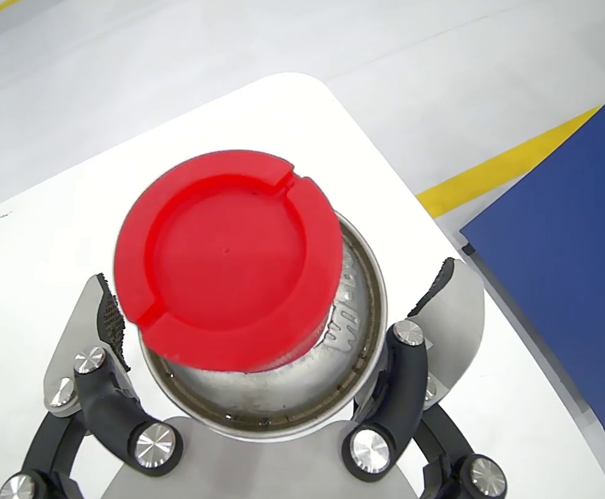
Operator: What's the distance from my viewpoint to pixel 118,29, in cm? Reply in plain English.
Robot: The distance from the camera to pixel 118,29 is 131.6 cm.
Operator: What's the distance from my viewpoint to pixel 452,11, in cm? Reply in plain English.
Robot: The distance from the camera to pixel 452,11 is 128.0 cm.
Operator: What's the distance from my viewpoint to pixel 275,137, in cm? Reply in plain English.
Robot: The distance from the camera to pixel 275,137 is 27.3 cm.
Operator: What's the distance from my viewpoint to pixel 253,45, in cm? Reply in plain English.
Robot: The distance from the camera to pixel 253,45 is 124.1 cm.
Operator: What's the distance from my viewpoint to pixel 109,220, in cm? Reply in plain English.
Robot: The distance from the camera to pixel 109,220 is 24.7 cm.
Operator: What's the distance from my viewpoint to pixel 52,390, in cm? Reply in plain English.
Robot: The distance from the camera to pixel 52,390 is 7.0 cm.
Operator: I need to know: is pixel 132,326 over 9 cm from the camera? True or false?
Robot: true
